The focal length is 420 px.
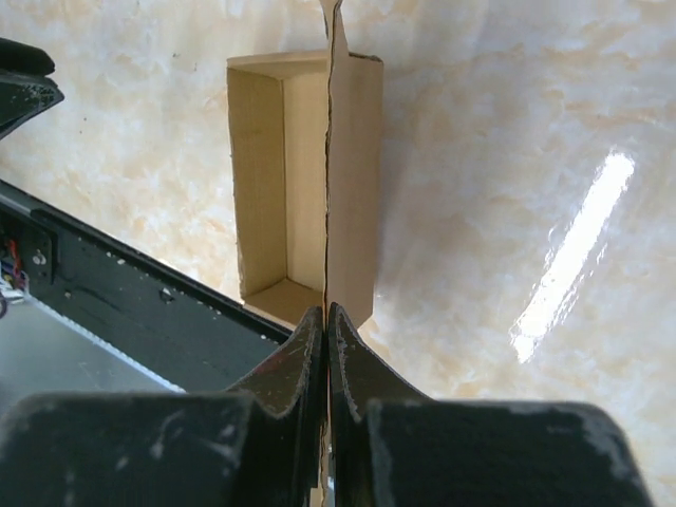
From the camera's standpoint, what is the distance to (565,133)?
25.7 cm

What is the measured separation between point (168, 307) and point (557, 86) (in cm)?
39.7

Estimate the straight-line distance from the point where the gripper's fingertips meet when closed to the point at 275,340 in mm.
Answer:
258

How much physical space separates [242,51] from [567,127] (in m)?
0.243

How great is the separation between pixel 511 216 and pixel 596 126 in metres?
0.072

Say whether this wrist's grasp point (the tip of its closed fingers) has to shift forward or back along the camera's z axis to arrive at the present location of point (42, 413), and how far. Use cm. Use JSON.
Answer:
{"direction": "back", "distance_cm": 11.7}

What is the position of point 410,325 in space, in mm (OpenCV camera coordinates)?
(59, 56, 336)

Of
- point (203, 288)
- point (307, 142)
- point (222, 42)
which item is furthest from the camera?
point (203, 288)

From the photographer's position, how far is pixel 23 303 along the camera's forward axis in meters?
0.538

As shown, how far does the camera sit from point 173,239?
409 millimetres

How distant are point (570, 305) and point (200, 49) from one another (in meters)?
0.347

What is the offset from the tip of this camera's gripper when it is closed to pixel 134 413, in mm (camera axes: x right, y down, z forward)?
(-12, -8, -117)

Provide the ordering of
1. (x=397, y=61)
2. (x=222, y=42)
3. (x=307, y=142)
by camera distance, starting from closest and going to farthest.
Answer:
(x=397, y=61) → (x=307, y=142) → (x=222, y=42)

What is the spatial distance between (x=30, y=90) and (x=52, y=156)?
236mm

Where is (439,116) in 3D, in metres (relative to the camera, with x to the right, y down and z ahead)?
(0.070, -0.096, 0.283)

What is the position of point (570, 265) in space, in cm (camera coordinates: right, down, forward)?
(15.7, 0.6, 27.7)

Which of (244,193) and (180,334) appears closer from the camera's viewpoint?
(244,193)

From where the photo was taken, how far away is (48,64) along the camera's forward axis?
27.3 cm

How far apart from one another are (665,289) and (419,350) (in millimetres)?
171

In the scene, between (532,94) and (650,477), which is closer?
(532,94)

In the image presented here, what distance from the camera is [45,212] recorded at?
0.475m

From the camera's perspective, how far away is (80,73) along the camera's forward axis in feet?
1.295

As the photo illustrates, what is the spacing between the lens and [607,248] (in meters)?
0.266

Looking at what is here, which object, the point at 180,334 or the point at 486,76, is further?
the point at 180,334

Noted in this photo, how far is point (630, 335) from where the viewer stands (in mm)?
275

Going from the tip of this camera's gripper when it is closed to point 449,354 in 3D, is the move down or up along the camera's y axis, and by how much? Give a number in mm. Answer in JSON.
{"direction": "down", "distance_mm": 58}

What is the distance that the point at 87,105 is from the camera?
0.403m
